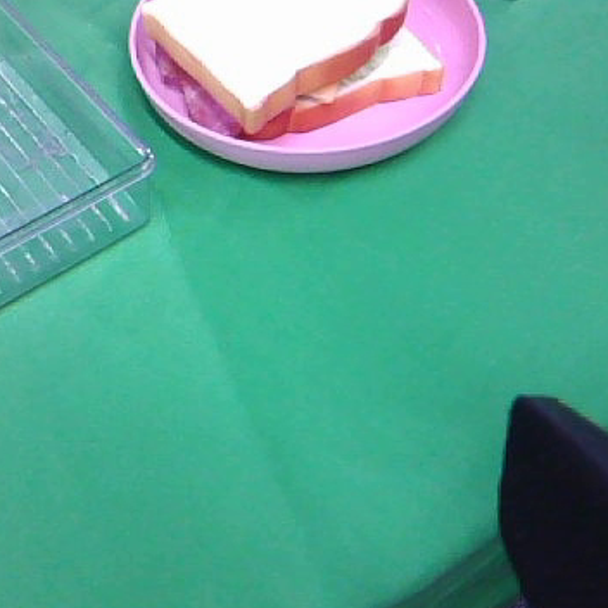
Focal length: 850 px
Q: How far forward until the jaws are level with the bread slice seen at (284, 23) in inches?
A: The approach-axis offset between the TCP and the bread slice seen at (284, 23) is 16.0 in.
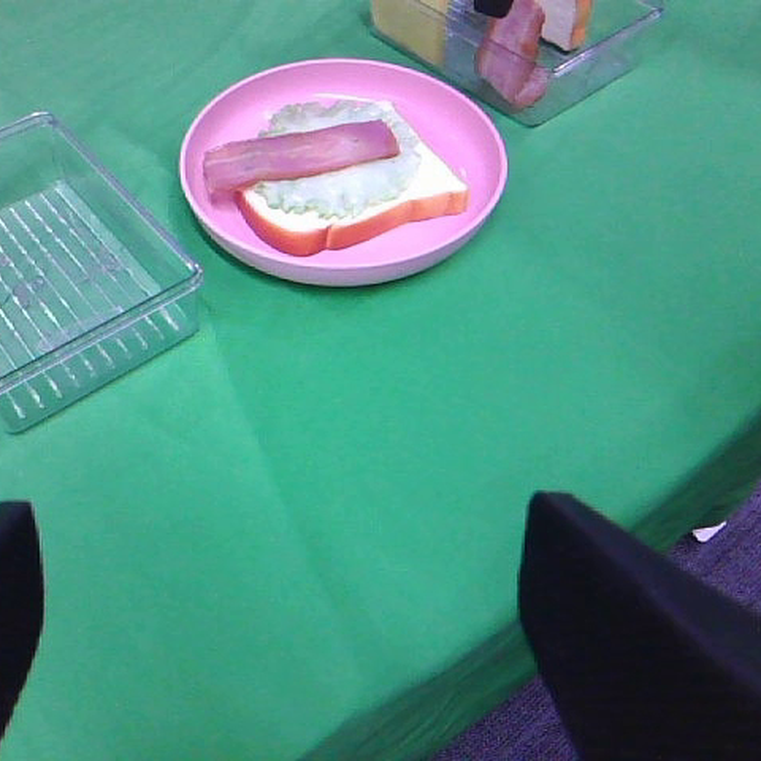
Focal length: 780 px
Q: How far forward until the jaws are level with the bread slice seen at (433, 194) in inches?
A: The approach-axis offset between the TCP and the bread slice seen at (433, 194) is 15.5 in.
